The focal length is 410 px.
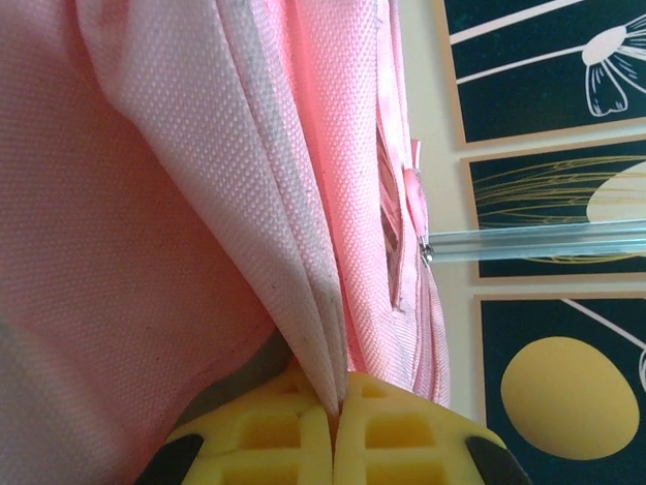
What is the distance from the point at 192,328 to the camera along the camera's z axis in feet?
0.26

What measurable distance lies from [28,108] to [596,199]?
71.1 centimetres

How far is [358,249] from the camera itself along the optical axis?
0.273 feet

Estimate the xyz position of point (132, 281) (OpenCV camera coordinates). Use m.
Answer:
(-0.035, 0.007, 0.076)

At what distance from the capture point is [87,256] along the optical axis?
0.07 m

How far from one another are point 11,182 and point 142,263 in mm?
24

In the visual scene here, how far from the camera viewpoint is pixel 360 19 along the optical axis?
2.95 inches

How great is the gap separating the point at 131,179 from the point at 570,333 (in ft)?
2.43

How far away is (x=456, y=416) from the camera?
0.07 m

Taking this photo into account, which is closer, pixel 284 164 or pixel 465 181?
pixel 284 164

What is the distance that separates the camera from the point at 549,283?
694 mm

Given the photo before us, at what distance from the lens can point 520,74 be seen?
16.81 inches

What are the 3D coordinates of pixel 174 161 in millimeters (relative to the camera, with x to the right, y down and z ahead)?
(-23, -12, 62)

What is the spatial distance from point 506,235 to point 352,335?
71.7cm

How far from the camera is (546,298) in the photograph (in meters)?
0.69

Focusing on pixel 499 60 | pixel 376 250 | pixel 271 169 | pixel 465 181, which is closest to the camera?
pixel 271 169

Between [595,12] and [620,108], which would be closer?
[595,12]

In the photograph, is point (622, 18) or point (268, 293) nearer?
point (268, 293)

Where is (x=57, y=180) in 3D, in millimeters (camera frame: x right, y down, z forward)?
(-45, -11, 69)

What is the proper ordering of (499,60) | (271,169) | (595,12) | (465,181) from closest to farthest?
(271,169)
(595,12)
(499,60)
(465,181)

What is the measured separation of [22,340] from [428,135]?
1.706 ft

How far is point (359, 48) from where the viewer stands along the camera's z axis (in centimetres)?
7.6

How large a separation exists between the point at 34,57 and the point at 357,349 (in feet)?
0.26
